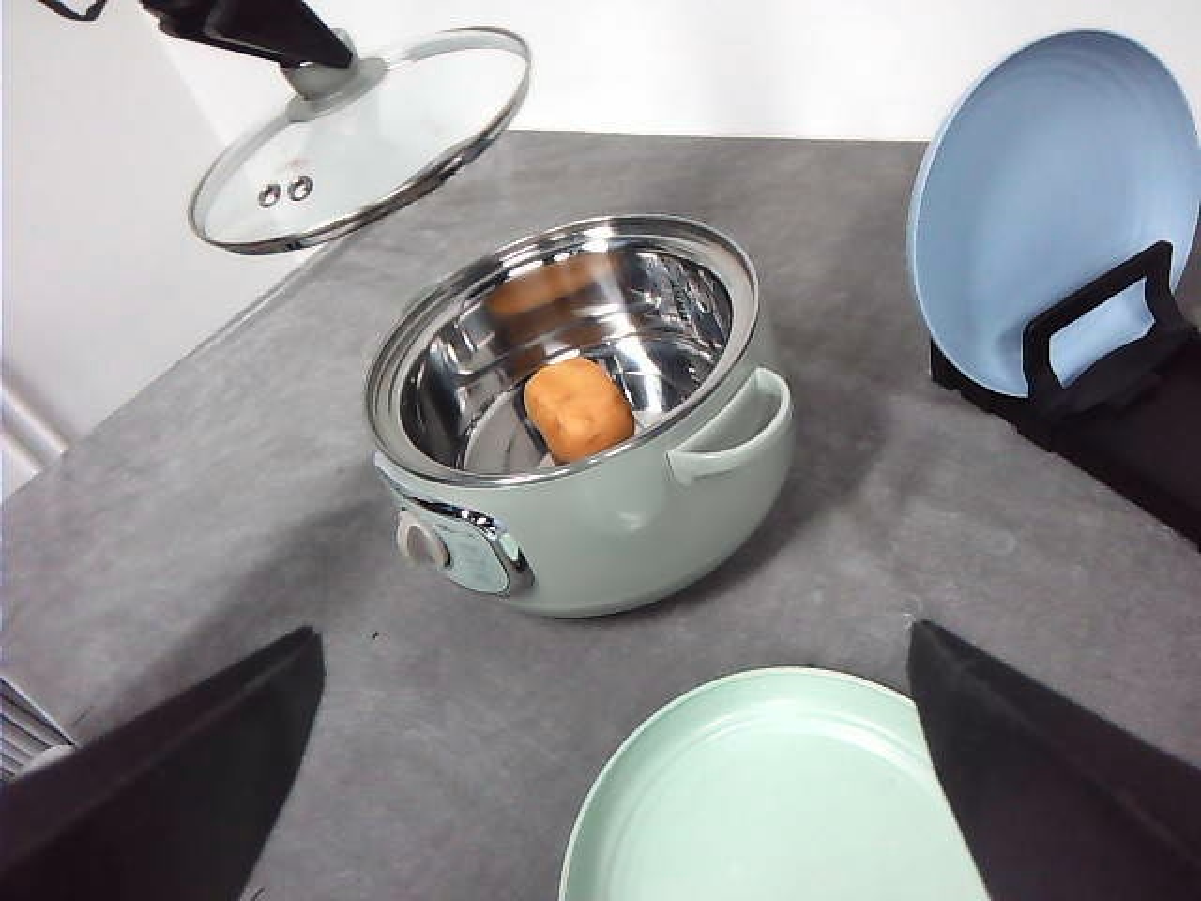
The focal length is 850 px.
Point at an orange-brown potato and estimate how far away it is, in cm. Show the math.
Pixel: (577, 408)
Edges: (537, 427), (615, 387)
Size in pixels = √((615 − 537)² + (427 − 387)²) = 88 px
Actual size ≈ 5.5 cm
Depth = focal length × actual size / size in pixels = 850 × 5.5 / 88 = 53.1 cm
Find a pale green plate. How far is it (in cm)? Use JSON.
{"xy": [777, 783], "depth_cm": 40.3}
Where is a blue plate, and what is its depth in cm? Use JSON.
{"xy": [1064, 164], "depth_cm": 49.6}
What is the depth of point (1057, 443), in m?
0.494
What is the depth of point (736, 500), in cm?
44.9
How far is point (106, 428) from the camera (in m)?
0.835
